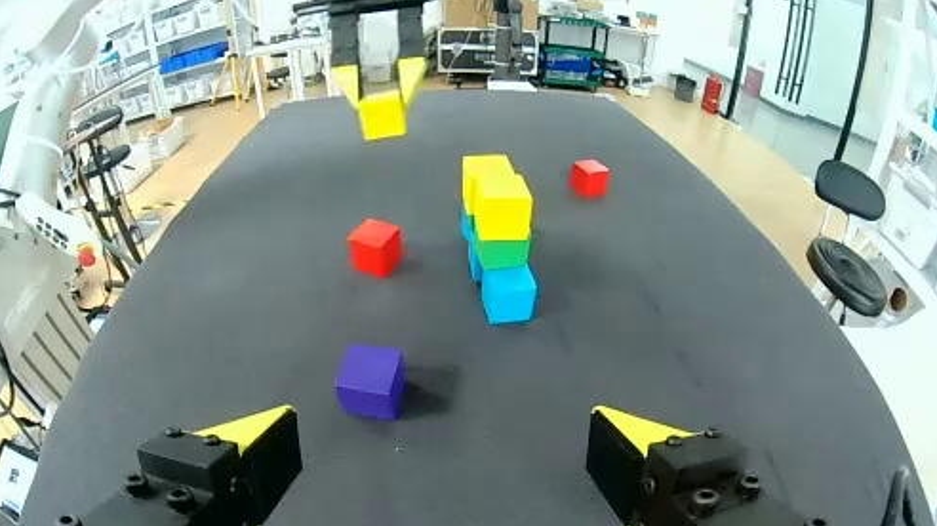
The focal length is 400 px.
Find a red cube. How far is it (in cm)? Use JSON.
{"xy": [374, 246], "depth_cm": 28.8}
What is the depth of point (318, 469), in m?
0.186
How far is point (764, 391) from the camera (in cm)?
21.5
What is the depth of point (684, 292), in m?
0.297
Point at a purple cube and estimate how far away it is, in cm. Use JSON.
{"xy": [372, 378], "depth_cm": 20.0}
